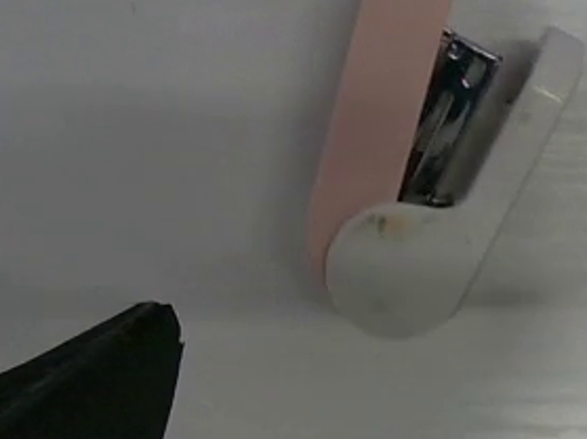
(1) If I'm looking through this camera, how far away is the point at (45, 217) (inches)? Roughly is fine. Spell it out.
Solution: Seven inches.
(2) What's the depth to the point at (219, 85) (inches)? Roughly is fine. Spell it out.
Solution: Seven inches.
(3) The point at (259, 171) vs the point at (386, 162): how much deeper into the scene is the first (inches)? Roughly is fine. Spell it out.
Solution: One inch.
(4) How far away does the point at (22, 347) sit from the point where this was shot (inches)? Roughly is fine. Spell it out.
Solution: Eight inches.
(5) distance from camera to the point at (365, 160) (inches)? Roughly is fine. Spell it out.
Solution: Six inches.
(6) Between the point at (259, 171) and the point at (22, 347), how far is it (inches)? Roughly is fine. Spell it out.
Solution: Three inches.
